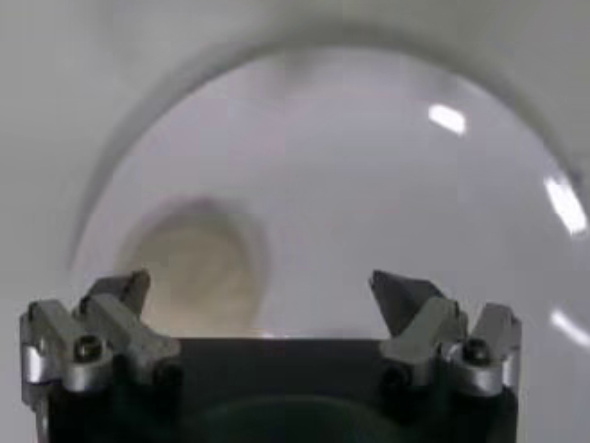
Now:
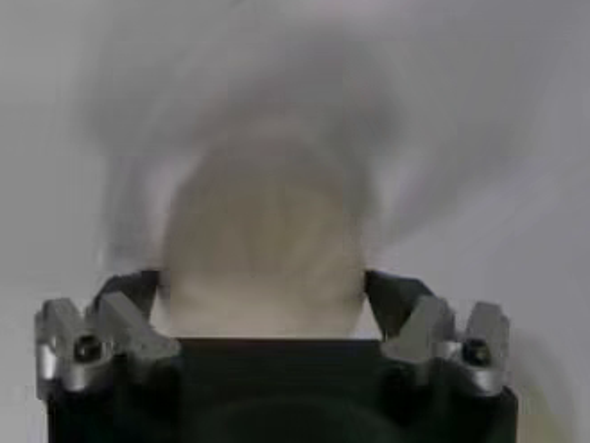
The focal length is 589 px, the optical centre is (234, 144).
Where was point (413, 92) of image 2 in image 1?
[294, 167]
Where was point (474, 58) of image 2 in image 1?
[336, 143]
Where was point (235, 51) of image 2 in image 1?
[167, 139]
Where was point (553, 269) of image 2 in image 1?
hidden
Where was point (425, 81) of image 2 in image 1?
[303, 159]
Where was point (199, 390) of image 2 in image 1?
on the gripper
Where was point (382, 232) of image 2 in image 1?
[273, 267]
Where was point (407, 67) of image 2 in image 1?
[290, 149]
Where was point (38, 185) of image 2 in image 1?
[21, 233]
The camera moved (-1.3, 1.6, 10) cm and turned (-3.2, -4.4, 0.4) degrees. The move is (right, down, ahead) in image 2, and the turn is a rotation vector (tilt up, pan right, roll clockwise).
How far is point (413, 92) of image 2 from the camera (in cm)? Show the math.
In image 1: (294, 167)
Lens distortion: small
Corrected for the turn = (294, 167) rotated by (3.2, 4.4, -0.4) degrees = (340, 134)
Parallax in x = 340 - 413 = -73 px
Pixels from centre = 340 - 234 = 106 px
Depth = (focal length · move right - pixels from centre · move ahead) / parallax = (589 · (-1.3) - 106 · 10) / (-73) = (-765.7 - 1060) / (-73) = -1825.7 / (-73) = 25.0 cm
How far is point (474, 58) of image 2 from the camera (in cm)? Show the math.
In image 1: (336, 143)
Lens distortion: small
Corrected for the turn = (336, 143) rotated by (3.2, 4.4, -0.4) degrees = (383, 109)
Parallax in x = 383 - 474 = -91 px
Pixels from centre = 383 - 234 = 149 px
Depth = (focal length · move right - pixels from centre · move ahead) / parallax = (589 · (-1.3) - 149 · 10) / (-91) = (-765.7 - 1490) / (-91) = -2255.7 / (-91) = 24.8 cm
